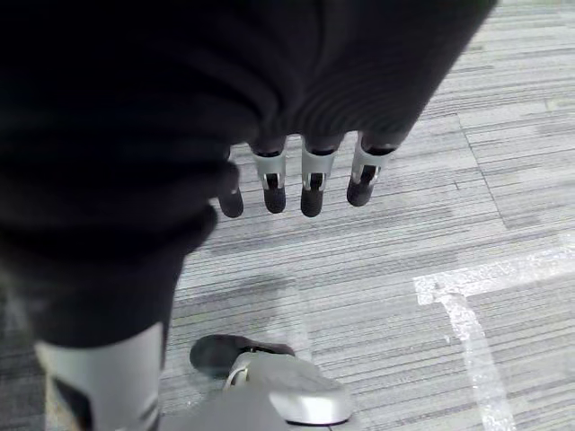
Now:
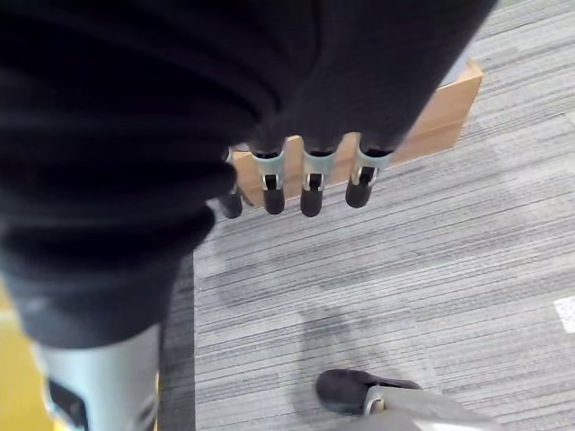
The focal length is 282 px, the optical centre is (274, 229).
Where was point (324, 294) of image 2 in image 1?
[215, 260]
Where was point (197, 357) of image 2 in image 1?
hidden
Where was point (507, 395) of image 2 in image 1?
[363, 357]
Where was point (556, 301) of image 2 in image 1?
[415, 277]
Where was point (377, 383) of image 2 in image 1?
[251, 348]
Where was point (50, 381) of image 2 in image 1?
on the gripper
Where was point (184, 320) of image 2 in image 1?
hidden
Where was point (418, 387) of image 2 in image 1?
[289, 351]
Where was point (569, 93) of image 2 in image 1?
[464, 94]
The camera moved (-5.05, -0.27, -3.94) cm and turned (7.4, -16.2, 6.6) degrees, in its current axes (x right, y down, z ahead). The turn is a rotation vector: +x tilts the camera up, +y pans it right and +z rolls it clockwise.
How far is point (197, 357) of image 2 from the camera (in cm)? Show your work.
In image 1: hidden, so can't triangulate
Depth ≈ 62.7 cm
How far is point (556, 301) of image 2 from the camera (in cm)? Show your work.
In image 1: (415, 277)
Lens distortion: small
Without the rotation = (415, 277) rotated by (-7.4, 16.2, -6.6) degrees = (551, 305)
Disparity in x = 551 − 556 = -5 px, too small to triangulate
Depth ≈ 47.7 cm
